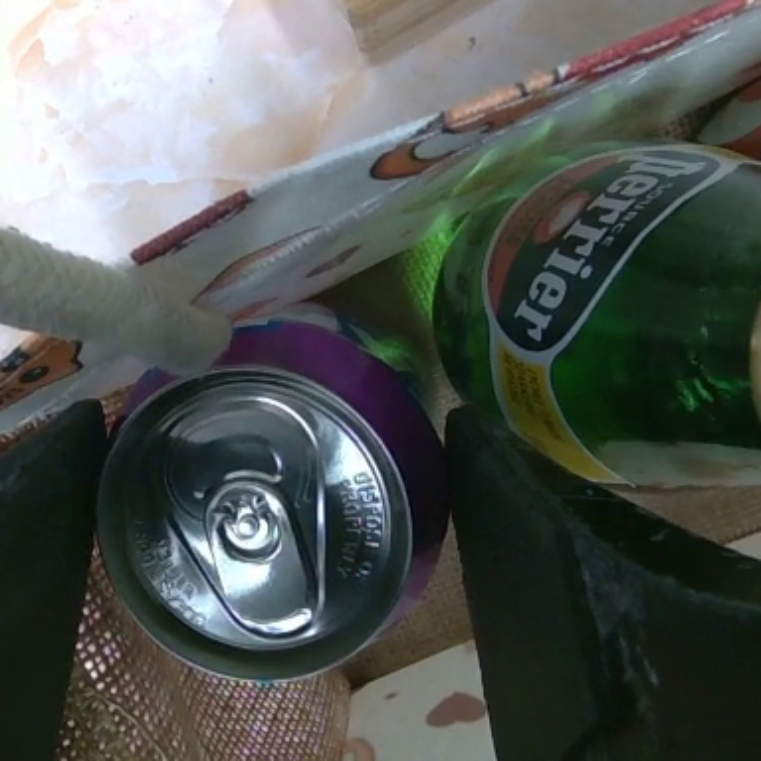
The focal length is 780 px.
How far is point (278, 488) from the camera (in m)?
0.126
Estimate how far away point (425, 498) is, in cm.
12.8
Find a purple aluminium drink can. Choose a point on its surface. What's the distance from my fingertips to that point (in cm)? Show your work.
Where the fingertips would meet: at (278, 426), depth ≈ 14.9 cm
Purple aluminium drink can: at (274, 502), depth ≈ 12.5 cm
Forward = object depth - fingertip depth = 12.5 - 14.9 = -2.4 cm
Right of the fingertips ≈ -0.1 cm
Down from the fingertips ≈ 0.9 cm
Total distance = √(forward² + right² + down²) = √((-2.4)² + (-0.1)² + 0.9²) = 2.6 cm
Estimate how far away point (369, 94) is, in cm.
22.9
